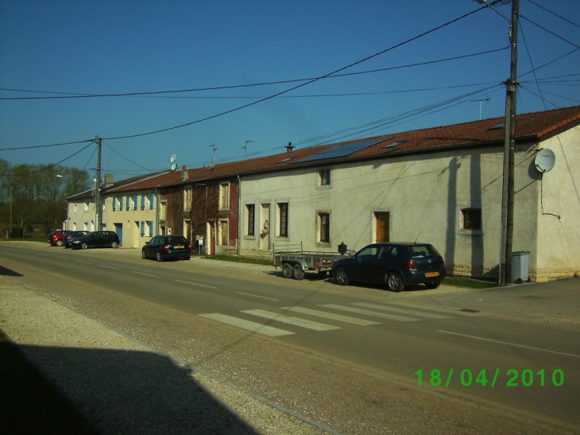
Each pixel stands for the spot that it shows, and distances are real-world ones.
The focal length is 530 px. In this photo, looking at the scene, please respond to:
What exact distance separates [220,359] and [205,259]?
2670 centimetres

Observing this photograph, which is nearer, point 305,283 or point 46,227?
point 305,283

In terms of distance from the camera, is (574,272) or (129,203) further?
(129,203)

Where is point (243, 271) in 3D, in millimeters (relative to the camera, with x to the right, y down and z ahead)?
(-2235, 2598, 25562)

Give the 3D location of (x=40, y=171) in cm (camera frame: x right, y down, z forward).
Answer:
(-3384, -624, 7200)

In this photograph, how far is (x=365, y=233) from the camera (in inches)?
1017

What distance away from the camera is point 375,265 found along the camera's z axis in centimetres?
1797

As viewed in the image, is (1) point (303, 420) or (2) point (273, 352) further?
(2) point (273, 352)

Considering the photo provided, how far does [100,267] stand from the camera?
26.4 m

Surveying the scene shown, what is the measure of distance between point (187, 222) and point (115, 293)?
26853 millimetres

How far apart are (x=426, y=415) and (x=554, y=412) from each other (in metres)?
1.38

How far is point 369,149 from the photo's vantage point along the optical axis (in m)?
27.2

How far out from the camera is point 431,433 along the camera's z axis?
496cm

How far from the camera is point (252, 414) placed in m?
5.31

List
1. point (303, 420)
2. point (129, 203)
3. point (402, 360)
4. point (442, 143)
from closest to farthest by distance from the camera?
point (303, 420) < point (402, 360) < point (442, 143) < point (129, 203)

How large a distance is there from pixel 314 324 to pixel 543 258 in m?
12.0

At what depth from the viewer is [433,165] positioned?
74.0 feet

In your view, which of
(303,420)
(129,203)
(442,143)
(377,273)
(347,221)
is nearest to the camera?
(303,420)

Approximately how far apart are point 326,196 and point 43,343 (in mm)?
21067

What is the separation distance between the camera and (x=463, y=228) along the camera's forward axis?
2141 centimetres

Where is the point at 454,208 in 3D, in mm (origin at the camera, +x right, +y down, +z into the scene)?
(6665, -355, 21594)

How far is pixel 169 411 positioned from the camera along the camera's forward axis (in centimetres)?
536

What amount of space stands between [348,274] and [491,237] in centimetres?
583
